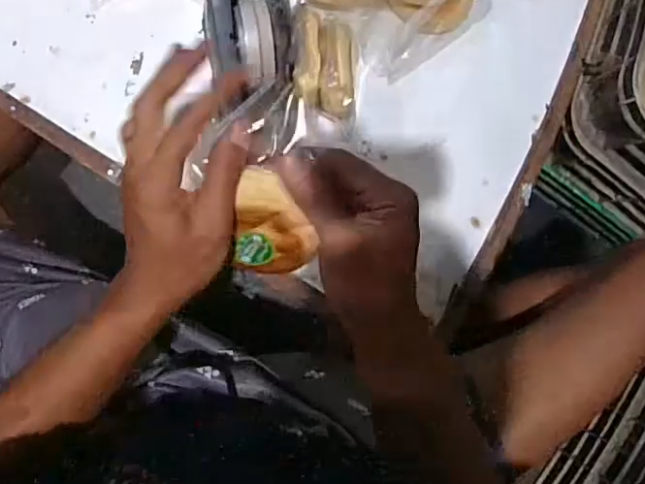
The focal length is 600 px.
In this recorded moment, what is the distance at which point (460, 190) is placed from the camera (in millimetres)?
622

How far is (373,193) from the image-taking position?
35.0 centimetres

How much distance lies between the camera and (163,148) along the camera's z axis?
33.6 centimetres

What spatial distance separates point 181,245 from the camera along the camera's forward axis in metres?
0.337

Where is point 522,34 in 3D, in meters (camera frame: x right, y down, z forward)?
(0.240, -0.222, 0.628)

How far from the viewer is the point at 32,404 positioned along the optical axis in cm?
34.8

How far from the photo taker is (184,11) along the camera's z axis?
580 millimetres

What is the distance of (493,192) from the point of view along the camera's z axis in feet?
2.058

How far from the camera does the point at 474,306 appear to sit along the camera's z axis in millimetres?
615

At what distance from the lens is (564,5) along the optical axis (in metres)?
0.630
